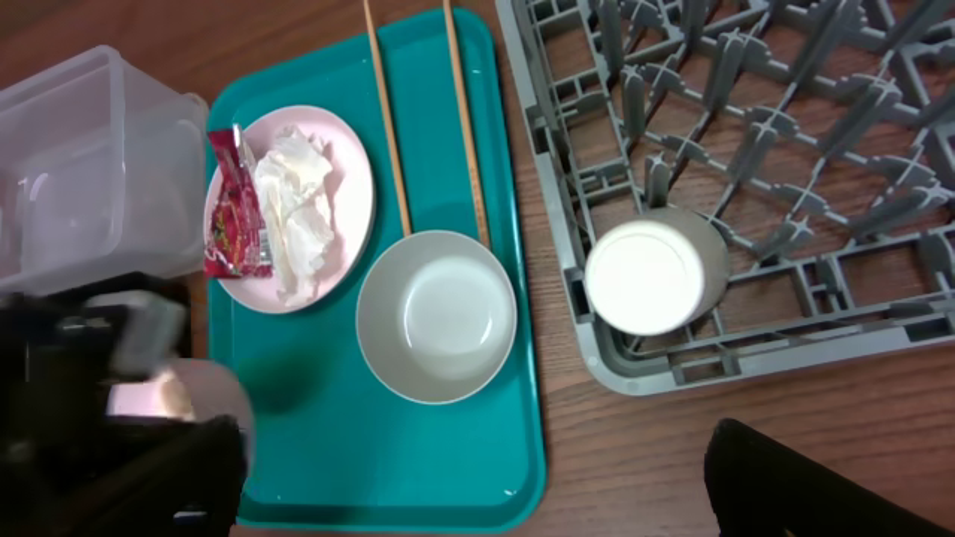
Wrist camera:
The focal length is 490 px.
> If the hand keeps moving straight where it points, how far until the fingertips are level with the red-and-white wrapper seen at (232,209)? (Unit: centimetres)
In the gripper's forward direction, the gap from the tips to the red-and-white wrapper seen at (232,209) measures 34.8 cm.
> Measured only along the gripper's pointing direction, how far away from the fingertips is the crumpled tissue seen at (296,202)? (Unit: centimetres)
Only counting the approach direction, the crumpled tissue seen at (296,202) is forward of the fingertip plane by 34.1 cm.
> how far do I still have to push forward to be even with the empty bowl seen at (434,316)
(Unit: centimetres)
The empty bowl seen at (434,316) lies ahead of the gripper tips, along the gripper axis, by 25.7 cm.
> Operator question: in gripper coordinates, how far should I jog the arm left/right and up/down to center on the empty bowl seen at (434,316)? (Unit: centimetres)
Aligning the claw with the empty bowl seen at (434,316) in the gripper's own frame takes 3.2 cm to the left and 12.2 cm down.
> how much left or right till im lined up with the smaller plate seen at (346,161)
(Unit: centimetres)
The side offset from the fingertips to the smaller plate seen at (346,161) works out to 11.2 cm to the left.
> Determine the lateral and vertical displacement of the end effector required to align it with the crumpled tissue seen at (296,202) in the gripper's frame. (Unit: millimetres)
The in-plane displacement from the gripper axis to the crumpled tissue seen at (296,202) amounts to 160 mm to the left and 55 mm down.
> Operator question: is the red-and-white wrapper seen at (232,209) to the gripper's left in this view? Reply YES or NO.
YES.
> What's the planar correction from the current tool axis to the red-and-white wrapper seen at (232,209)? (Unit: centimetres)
To line the gripper up with the red-and-white wrapper seen at (232,209) in its own frame, it should move 22.2 cm to the left and 6.4 cm down.
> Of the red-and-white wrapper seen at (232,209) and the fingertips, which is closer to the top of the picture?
The red-and-white wrapper seen at (232,209) is closer to the top edge than the fingertips.
